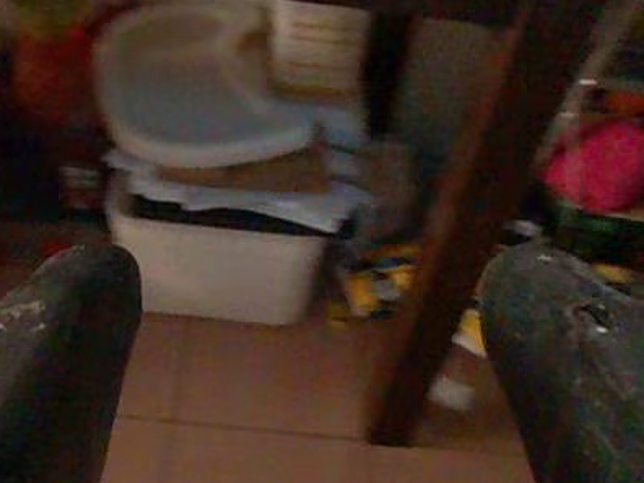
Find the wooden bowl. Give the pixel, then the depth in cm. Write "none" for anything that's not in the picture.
none
Find a white bin. Give the pixel, then the depth in cm. Write "none" for anything that's not in the picture.
(x=218, y=236), 87 cm
